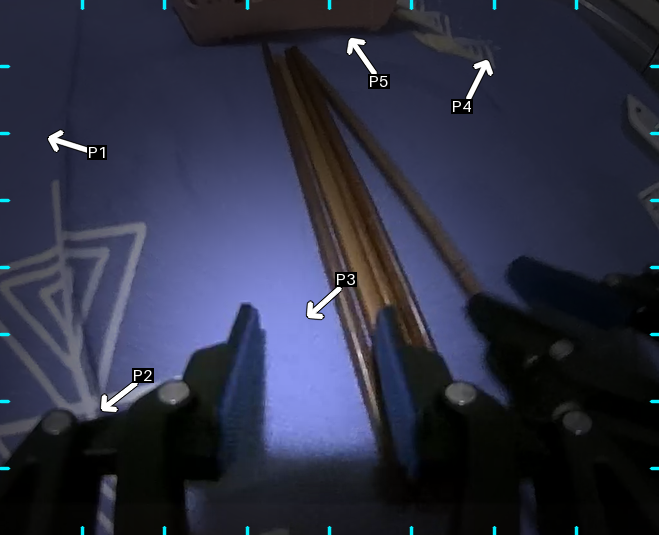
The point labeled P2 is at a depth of 10.8cm.
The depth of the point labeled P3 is 14.2cm.
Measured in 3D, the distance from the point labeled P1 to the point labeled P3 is 14.8cm.
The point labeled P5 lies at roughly 24.0cm from the camera.
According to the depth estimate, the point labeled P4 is 27.1cm from the camera.
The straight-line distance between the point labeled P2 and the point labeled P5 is 25.7cm.
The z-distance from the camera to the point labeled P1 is 14.8cm.
